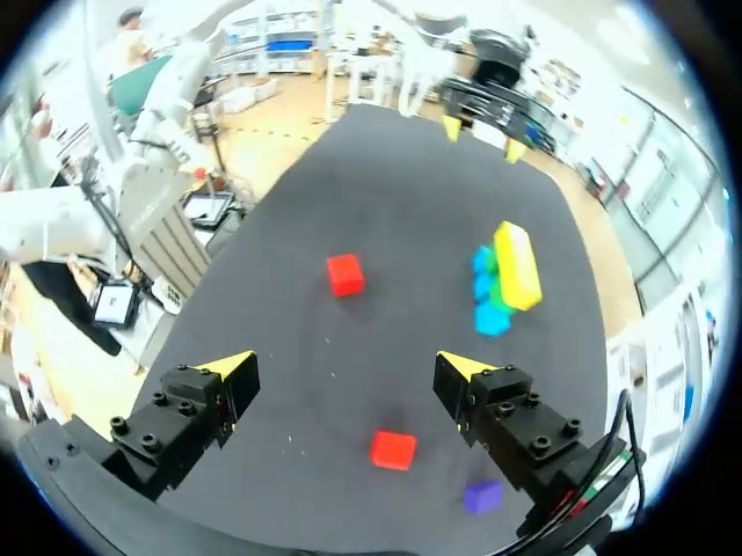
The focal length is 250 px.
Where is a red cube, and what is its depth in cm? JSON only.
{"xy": [343, 269], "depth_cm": 25.3}
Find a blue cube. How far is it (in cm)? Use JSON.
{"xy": [490, 321], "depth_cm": 24.5}
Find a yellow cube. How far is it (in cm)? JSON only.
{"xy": [516, 261], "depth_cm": 21.4}
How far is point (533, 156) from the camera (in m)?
2.56
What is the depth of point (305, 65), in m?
3.09
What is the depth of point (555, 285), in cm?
31.6
